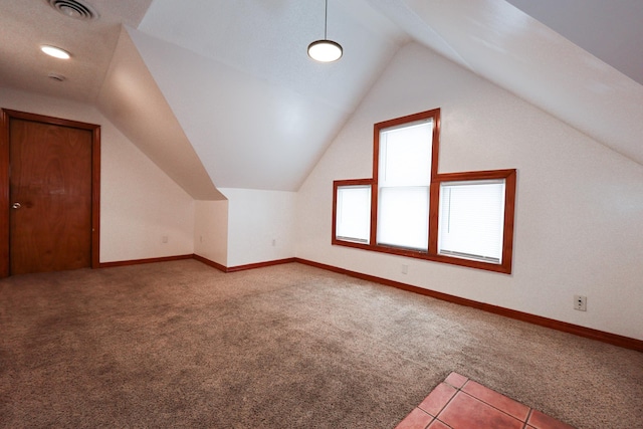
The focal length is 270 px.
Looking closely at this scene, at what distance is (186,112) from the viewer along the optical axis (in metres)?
2.89

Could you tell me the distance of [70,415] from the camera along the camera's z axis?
1.30 metres

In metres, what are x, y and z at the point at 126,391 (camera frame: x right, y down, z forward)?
(-1.07, 0.97, 1.47)

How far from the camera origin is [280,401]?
56.5 inches

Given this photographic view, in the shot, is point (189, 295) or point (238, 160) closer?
point (189, 295)

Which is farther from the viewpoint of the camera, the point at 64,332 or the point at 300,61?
the point at 300,61

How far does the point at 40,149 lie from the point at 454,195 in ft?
18.0

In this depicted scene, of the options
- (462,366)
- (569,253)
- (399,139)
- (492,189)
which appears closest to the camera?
(462,366)

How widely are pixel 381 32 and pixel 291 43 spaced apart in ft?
3.62

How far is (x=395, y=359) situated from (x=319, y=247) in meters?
2.72

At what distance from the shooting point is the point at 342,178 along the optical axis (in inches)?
163

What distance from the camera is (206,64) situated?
2590 mm

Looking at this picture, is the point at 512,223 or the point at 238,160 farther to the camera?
the point at 238,160

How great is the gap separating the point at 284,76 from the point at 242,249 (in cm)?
253

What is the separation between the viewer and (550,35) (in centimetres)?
112

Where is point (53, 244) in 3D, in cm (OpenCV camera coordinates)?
(-388, 44, 391)

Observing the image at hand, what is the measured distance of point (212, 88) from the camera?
281cm

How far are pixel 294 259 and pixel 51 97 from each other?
426cm

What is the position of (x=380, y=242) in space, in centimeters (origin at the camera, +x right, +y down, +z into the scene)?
(81, 39, 371)

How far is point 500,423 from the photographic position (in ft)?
4.32

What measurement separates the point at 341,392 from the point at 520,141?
8.72 feet

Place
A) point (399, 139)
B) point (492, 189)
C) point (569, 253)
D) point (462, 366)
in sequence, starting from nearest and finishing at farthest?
point (462, 366)
point (569, 253)
point (492, 189)
point (399, 139)

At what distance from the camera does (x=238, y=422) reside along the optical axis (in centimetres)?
129
